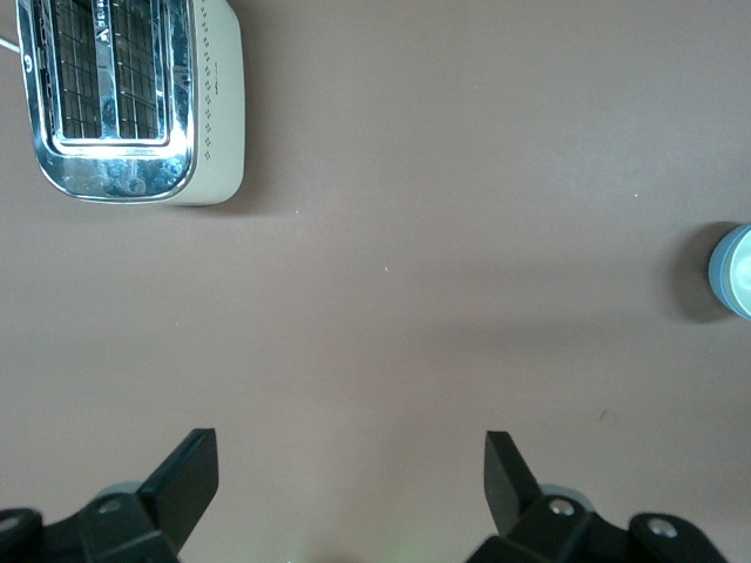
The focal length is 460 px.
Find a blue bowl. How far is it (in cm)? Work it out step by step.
Position in the image: (715, 270)
Opposite edges: (729, 232), (729, 310)
Apparent size = 310 - 232 = 78 px
Physical size: about 9.6 cm
Distance = focal length * physical size / apparent size = 460 * 9.6 / 78 = 56.6 cm
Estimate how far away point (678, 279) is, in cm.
60.9
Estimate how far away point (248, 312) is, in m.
0.619
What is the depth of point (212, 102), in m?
0.452
